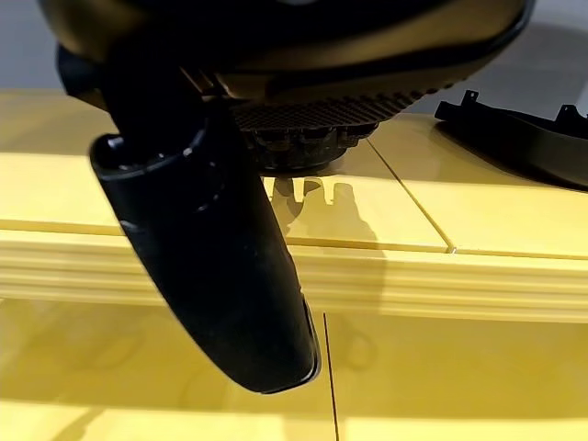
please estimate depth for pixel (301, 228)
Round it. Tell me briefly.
About 5 in from the camera.
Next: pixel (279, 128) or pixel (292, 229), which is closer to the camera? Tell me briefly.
Pixel (279, 128) is closest.
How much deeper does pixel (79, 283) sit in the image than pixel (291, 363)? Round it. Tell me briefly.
Close to 2 in.
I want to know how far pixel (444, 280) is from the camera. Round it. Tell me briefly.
I'd estimate 5 in.
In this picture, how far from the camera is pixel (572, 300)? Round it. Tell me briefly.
Approximately 5 in.
